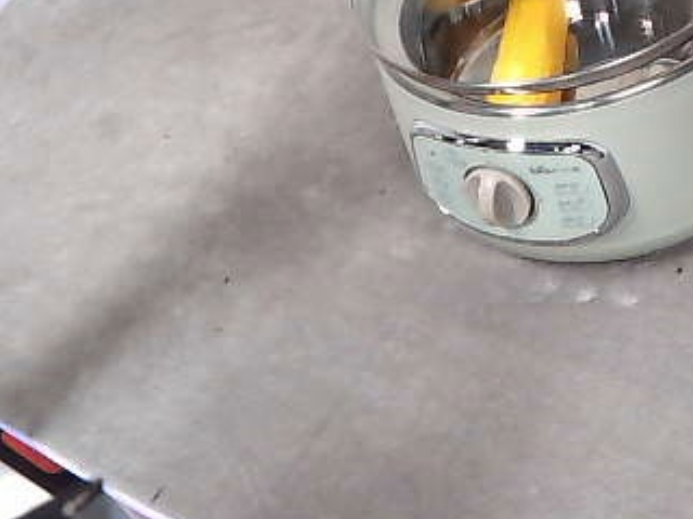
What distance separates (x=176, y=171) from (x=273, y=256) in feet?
0.450

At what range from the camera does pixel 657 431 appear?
482mm

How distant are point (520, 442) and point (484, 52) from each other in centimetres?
25.6

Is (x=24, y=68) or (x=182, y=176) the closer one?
(x=182, y=176)

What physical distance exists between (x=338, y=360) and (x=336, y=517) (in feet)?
0.338

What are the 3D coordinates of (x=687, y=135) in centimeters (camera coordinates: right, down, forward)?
(16.5, -6.1, 46.7)

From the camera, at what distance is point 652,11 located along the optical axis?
0.603 metres

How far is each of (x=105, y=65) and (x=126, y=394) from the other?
1.194 feet

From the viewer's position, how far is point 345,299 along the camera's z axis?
616 mm

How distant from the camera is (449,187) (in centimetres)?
53.0

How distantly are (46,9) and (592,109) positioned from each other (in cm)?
68.6

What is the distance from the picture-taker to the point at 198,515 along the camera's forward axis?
55.6cm

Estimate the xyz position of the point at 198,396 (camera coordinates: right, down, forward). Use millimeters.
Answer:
(-92, 86, 611)

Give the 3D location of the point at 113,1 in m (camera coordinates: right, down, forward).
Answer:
(-0.214, -0.239, 0.949)

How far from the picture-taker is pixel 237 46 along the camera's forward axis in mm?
831

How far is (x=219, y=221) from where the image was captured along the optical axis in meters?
0.703

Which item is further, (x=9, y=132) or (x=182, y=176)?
(x=9, y=132)

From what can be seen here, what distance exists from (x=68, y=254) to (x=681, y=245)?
1.444 ft

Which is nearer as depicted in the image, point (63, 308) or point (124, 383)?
point (124, 383)

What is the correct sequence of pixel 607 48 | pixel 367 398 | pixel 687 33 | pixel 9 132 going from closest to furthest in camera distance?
pixel 687 33 < pixel 367 398 < pixel 607 48 < pixel 9 132

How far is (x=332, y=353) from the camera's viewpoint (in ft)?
1.945

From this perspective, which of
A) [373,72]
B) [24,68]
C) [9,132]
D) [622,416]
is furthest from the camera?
[24,68]

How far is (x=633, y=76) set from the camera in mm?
451
